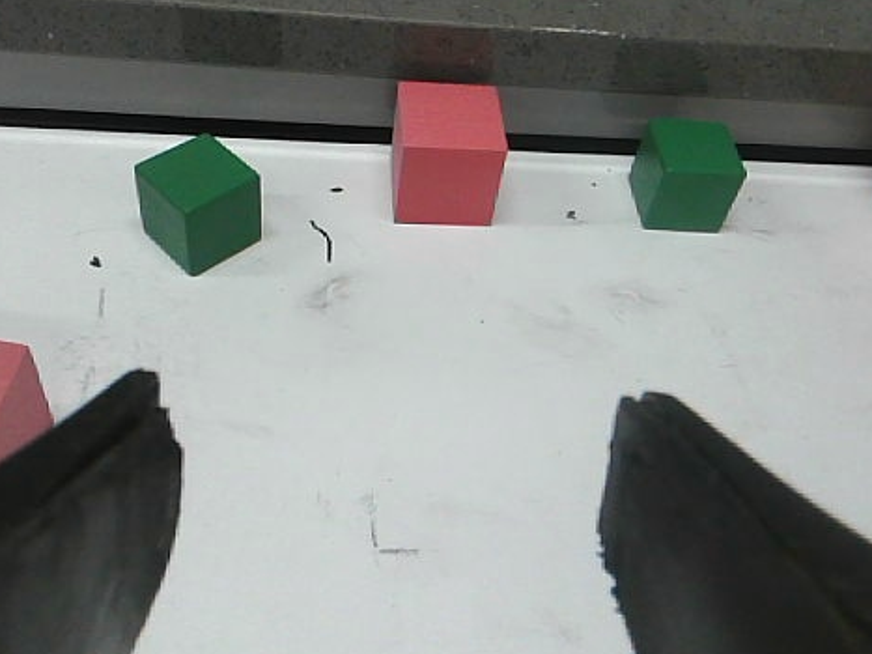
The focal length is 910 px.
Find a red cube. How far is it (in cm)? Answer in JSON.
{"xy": [449, 129], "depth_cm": 51.5}
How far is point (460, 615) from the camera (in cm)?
38.3
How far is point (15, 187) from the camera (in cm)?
53.3
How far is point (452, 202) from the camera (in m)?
0.533
